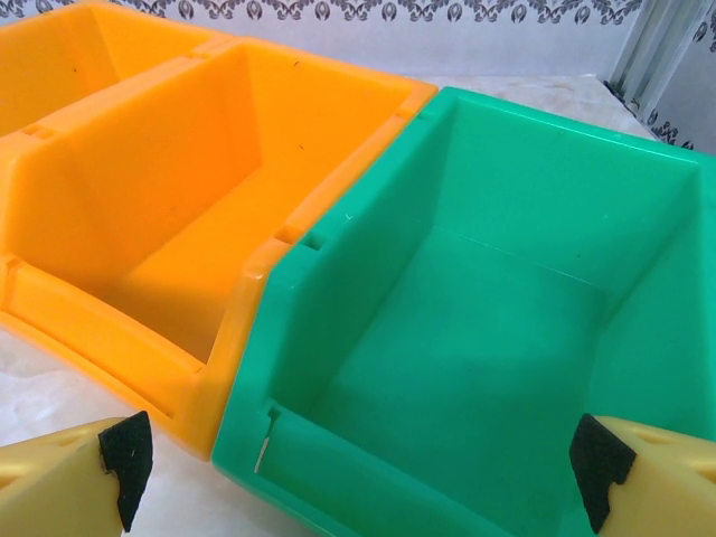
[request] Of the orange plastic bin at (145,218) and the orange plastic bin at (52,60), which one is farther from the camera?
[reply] The orange plastic bin at (52,60)
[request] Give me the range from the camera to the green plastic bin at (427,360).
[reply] Around 0.197 meters
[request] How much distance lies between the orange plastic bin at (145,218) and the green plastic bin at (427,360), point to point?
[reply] Around 0.155 meters
